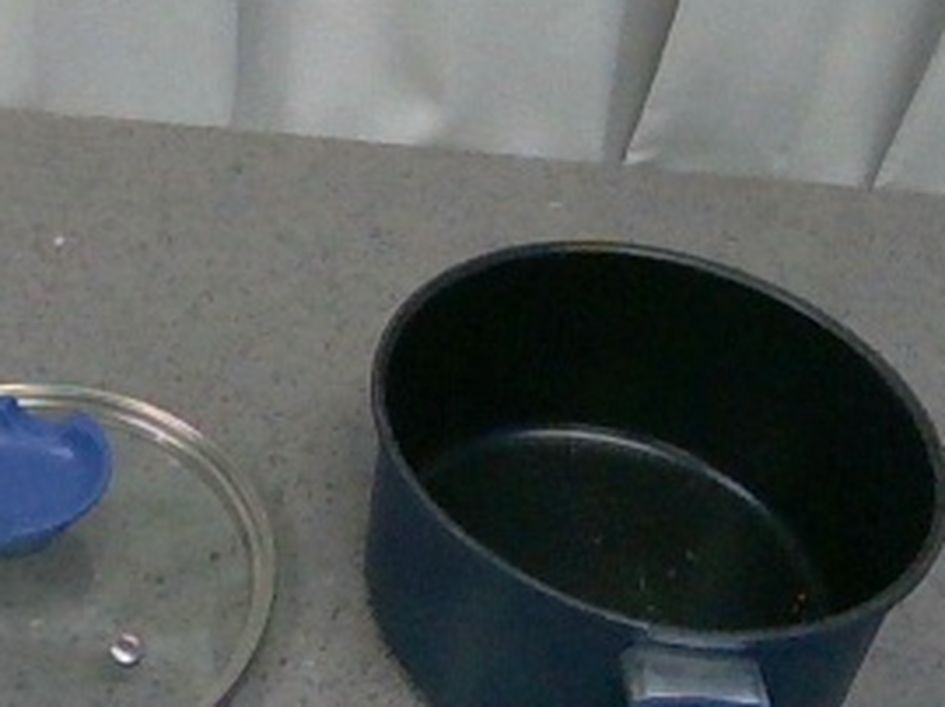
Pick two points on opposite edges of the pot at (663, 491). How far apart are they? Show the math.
True span ≈ 13.9 cm
Edges: (375, 613), (859, 659)
Apparent span = √((859 − 375)² + (659 − 613)²) = 486 px
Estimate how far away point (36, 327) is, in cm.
57.3
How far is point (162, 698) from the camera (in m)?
0.422
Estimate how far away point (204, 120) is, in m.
0.716
